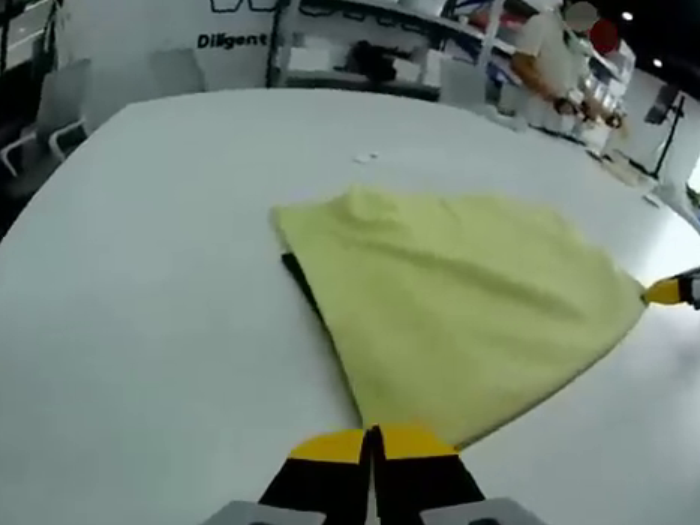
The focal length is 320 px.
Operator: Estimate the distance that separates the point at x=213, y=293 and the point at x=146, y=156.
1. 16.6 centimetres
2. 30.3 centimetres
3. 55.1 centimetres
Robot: 2
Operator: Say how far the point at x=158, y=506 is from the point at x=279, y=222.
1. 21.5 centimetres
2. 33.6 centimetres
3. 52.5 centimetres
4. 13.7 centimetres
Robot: 1
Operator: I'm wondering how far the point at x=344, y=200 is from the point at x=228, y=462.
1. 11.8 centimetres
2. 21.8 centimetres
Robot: 2
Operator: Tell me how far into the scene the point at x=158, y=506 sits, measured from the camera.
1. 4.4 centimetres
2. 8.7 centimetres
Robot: 2
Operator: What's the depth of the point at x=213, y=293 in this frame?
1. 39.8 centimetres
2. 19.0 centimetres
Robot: 2
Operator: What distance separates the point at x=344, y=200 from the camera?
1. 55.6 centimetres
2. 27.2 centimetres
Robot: 2
